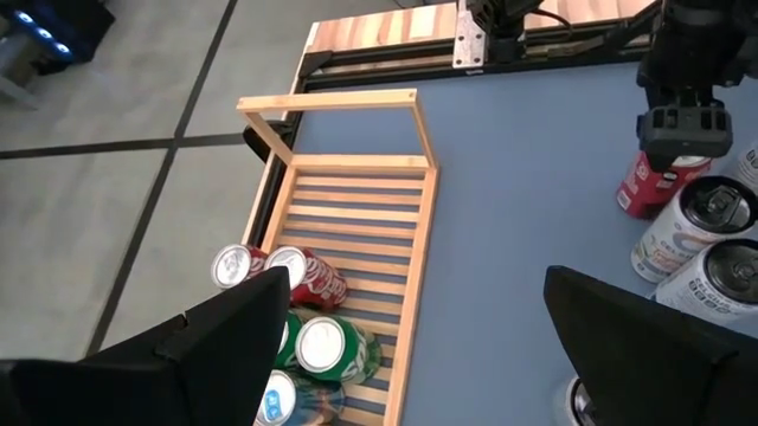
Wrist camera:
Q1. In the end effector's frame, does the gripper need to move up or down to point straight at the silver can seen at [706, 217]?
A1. down

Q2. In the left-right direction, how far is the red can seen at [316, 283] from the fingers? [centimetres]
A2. 8.7 centimetres left

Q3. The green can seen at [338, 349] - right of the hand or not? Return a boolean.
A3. false

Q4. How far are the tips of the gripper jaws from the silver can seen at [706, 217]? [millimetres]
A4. 331 millimetres

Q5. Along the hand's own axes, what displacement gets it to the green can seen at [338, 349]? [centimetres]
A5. 5.5 centimetres left, 19.7 centimetres down, 21.4 centimetres forward

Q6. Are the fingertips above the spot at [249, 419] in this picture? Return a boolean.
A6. true

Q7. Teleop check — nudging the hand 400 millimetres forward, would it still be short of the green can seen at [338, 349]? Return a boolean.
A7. false

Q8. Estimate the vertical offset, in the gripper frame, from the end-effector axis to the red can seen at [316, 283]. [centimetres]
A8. 17.0 centimetres down

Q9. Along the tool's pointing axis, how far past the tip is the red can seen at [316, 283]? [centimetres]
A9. 29.6 centimetres

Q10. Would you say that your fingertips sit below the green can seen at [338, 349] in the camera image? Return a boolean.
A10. false

